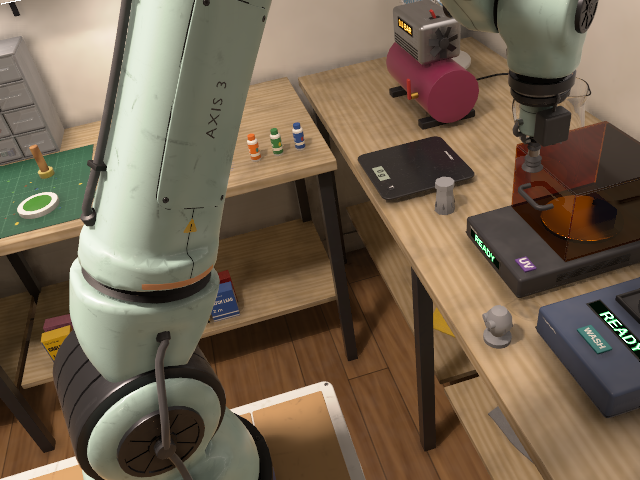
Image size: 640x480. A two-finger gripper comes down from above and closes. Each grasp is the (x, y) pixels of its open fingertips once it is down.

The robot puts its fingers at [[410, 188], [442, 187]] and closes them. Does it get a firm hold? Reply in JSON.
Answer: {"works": false, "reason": "finger_hits_object"}

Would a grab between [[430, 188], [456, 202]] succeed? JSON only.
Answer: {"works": true}

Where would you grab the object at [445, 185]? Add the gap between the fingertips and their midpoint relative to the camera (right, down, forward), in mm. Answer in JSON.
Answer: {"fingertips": [[430, 194], [458, 194]], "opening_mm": 57, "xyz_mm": [260, -95, 1202]}

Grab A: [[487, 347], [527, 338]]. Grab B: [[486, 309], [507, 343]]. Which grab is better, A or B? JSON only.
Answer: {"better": "B", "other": "misses"}

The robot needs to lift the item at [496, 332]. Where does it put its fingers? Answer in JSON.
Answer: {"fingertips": [[482, 330], [517, 324]]}

